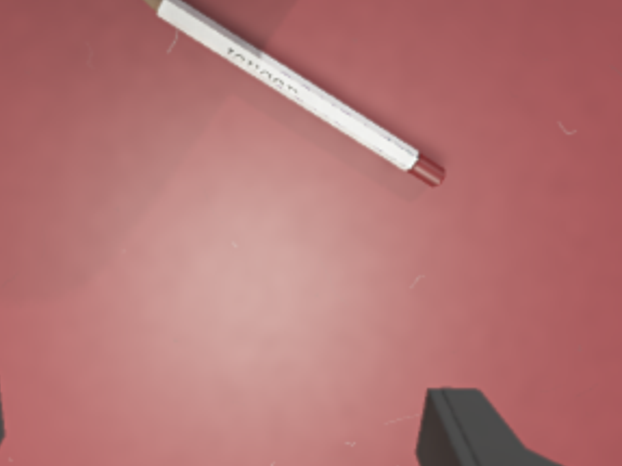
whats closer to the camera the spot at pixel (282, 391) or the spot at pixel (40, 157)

spot at pixel (40, 157)

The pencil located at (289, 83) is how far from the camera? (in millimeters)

197

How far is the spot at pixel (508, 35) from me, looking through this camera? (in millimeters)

205

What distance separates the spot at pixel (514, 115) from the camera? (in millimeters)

214

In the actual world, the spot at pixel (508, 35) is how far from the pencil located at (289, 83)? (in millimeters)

68

